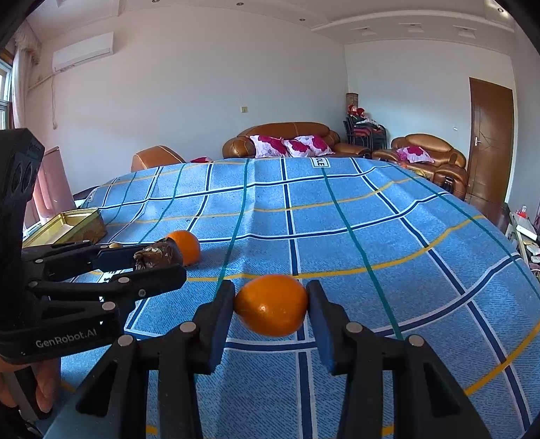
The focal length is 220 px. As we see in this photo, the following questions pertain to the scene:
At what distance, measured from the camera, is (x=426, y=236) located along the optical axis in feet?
0.67

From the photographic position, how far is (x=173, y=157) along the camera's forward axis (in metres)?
1.34

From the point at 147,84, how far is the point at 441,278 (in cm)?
288.3

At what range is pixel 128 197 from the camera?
1.450 feet

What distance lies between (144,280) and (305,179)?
0.35 m

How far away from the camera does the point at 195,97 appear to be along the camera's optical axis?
7.537 ft

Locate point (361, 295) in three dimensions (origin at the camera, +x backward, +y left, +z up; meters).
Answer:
(-0.176, -0.085, -0.069)

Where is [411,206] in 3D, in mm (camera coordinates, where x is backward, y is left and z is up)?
(-259, -200, 21)

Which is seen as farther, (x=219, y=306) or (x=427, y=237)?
(x=427, y=237)

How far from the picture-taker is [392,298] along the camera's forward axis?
165mm

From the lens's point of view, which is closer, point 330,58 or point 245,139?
point 245,139

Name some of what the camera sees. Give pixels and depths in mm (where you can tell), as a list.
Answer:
- smooth orange fruit [272, 305]: 98 mm
- gold-coloured open tin box [68, 227]

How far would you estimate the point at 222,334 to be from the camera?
0.08m

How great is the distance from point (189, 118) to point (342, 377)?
284.4 cm

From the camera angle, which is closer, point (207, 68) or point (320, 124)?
point (207, 68)

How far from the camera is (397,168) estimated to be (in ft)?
1.21

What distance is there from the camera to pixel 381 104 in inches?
131.79

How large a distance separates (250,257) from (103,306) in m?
0.18
